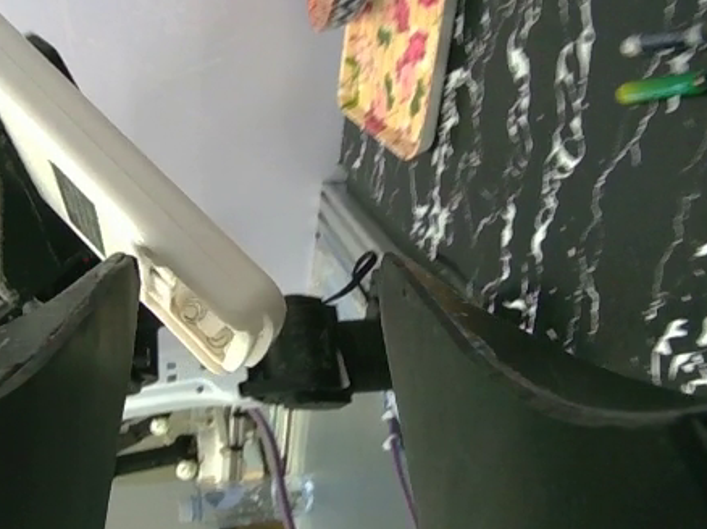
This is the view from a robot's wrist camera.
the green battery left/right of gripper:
Right.
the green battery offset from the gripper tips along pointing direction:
5 in.
